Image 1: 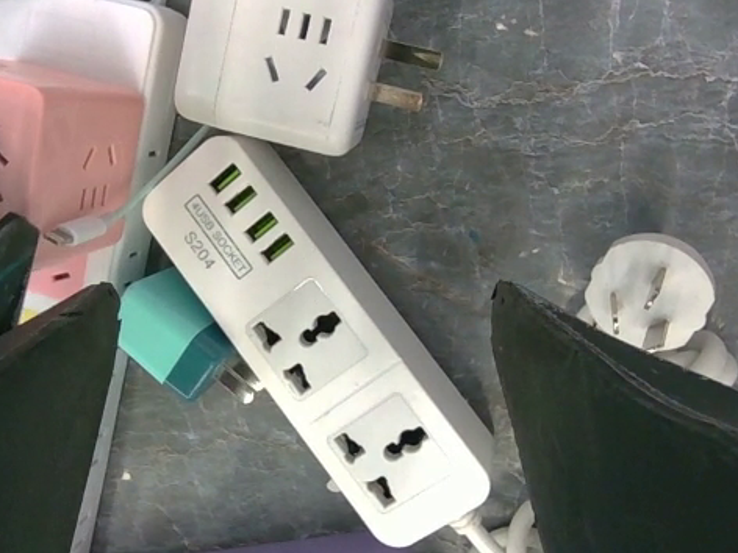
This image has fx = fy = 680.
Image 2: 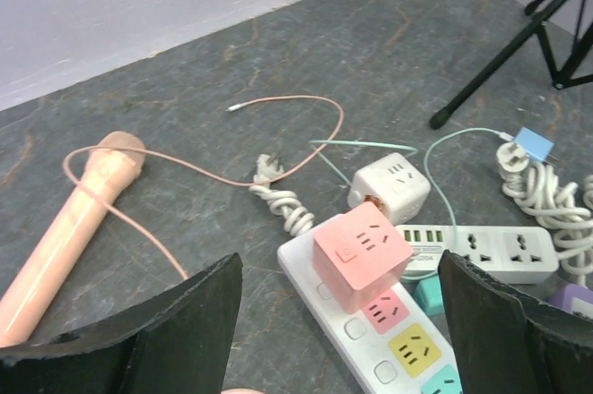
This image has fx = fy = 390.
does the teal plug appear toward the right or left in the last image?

Right

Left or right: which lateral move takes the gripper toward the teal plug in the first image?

Left

